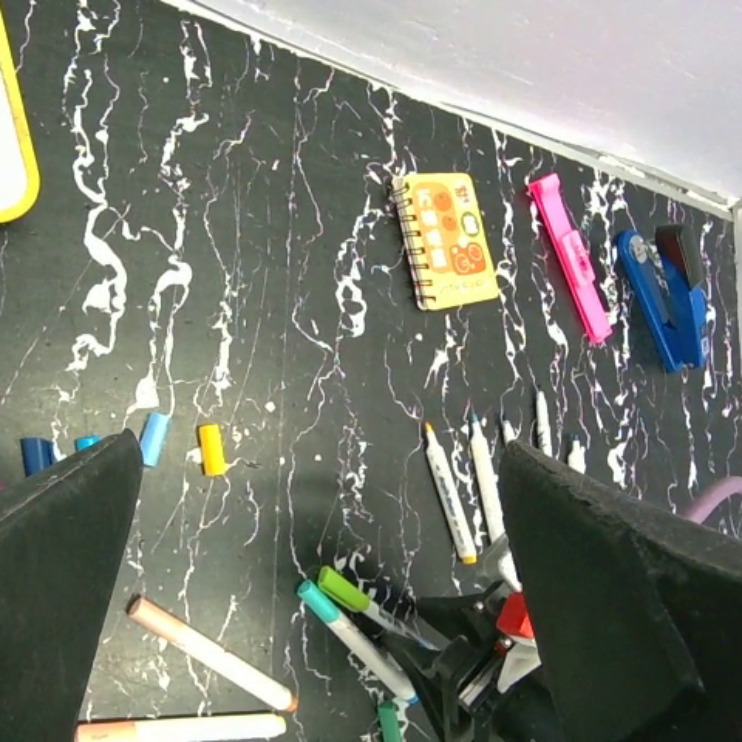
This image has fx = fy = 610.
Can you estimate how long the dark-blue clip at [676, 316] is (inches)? 5.1 in.
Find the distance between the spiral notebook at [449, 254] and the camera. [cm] 47.0 cm.
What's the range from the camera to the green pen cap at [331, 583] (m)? 0.395 m.
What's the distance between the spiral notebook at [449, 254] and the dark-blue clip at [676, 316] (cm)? 28.7 cm.
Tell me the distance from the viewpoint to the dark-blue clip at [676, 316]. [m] 0.599 m.
